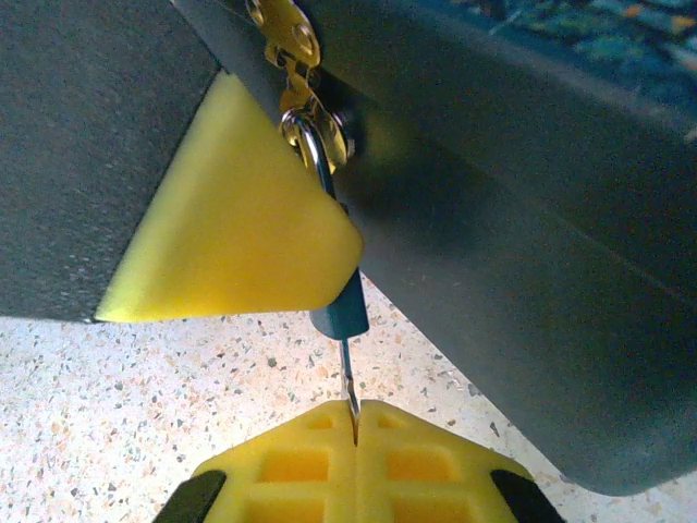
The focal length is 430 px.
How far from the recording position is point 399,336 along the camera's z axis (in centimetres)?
14.3

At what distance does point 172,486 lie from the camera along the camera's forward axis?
5.80 inches

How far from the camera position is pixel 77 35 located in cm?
4.1

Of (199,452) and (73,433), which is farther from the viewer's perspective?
(73,433)

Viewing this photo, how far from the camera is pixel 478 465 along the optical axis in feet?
0.212

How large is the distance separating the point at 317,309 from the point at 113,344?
0.468 feet

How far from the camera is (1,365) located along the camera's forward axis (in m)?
0.204

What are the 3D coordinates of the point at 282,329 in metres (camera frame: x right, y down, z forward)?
(-0.025, 0.024, 0.160)

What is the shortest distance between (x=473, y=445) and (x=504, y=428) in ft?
0.190

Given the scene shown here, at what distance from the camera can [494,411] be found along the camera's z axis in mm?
125

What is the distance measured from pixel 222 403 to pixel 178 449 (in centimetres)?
2.3

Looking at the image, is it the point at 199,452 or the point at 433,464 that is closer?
the point at 433,464

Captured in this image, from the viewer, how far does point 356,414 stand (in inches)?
3.32

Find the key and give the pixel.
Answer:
[349, 384]

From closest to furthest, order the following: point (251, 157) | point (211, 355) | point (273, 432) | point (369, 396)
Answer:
point (251, 157)
point (273, 432)
point (369, 396)
point (211, 355)

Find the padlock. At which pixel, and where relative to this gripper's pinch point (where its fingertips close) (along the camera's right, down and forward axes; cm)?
(340, 307), offset (-0.3, -2.7, -1.1)

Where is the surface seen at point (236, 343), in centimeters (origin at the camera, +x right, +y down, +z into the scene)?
(-4.4, 3.0, 16.4)

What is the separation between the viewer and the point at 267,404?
149 mm
